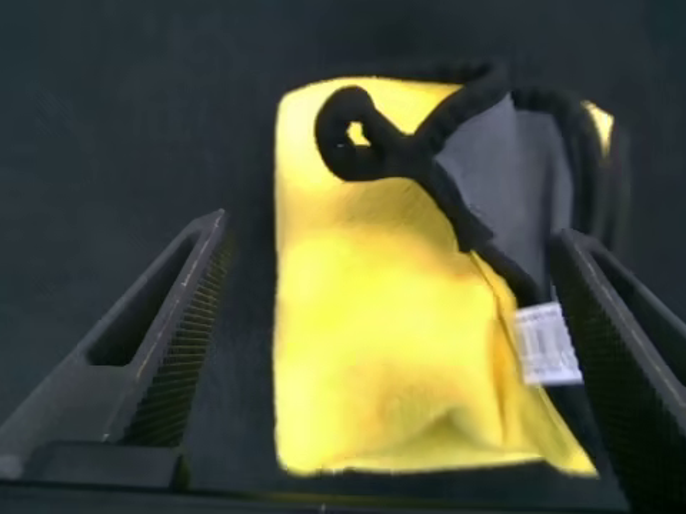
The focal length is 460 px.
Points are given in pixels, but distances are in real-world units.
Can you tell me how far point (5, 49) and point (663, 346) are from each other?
26.6 cm

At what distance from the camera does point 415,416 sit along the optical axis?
146 millimetres

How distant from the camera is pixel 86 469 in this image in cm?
6.1

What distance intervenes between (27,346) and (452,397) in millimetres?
165

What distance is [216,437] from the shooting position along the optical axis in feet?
0.611

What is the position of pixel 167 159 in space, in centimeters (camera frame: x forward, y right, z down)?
(20.5, -7.8, -4.3)

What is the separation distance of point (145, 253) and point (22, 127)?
0.078 meters

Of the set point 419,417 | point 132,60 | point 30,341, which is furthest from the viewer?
point 132,60

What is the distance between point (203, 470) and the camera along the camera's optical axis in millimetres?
184

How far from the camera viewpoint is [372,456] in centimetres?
14.9

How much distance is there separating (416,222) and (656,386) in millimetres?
92

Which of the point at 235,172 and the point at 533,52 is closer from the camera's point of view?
the point at 235,172

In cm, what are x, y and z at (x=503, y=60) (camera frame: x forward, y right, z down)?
(23.0, 8.1, -9.9)

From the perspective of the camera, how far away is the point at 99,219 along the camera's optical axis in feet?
0.645

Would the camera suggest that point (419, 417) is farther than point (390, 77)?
No

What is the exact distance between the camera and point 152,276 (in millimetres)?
96

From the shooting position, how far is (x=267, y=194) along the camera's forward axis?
207mm

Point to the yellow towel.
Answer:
[378, 343]
